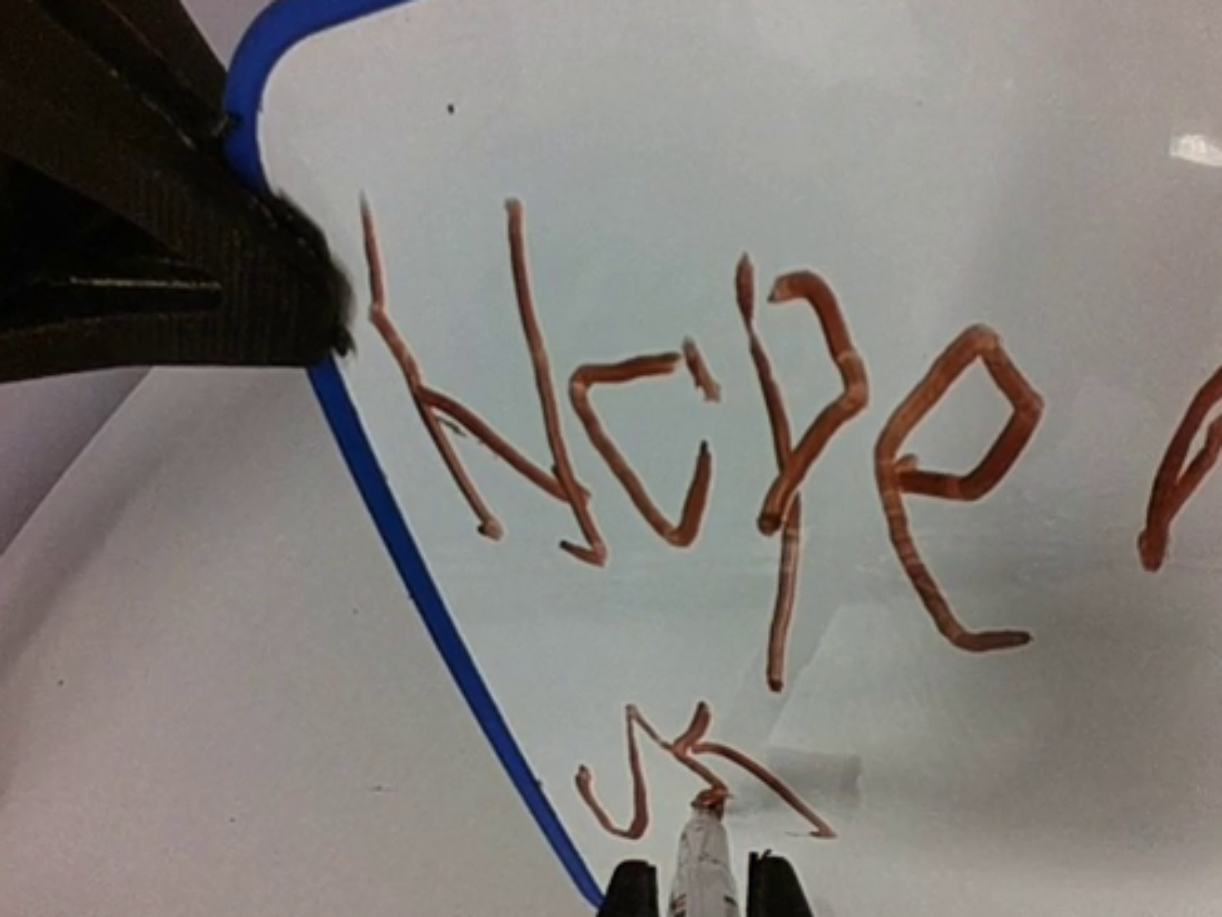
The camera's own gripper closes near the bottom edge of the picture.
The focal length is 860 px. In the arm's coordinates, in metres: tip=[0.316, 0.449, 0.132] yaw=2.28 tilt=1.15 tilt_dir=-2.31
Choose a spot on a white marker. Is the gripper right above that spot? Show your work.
White marker: pixel (704, 893)
Where the gripper would land: (727, 884)
Offset right in the image ≈ -0.002 m
Offset up in the image ≈ -0.001 m
Image right, in the arm's axes = (cos(yaw), sin(yaw)) = (cos(2.28), sin(2.28)) = (-0.651, 0.759)
Image up, in the arm's axes = (-sin(yaw), cos(yaw)) = (-0.759, -0.651)
Move = offset right × image right + offset up × image up = -0.002 × (-0.651, 0.759) + (-0.001) × (-0.759, -0.651) = (0.002, -0.001) m
Target = tip + move = (0.316, 0.449) + (0.002, -0.001) = (0.318, 0.448) m
Length of the move = √(0.002² + (-0.001)²) = 0.002 m
Lined up (within 0.02 m)? 0.002 < 0.02, so yes
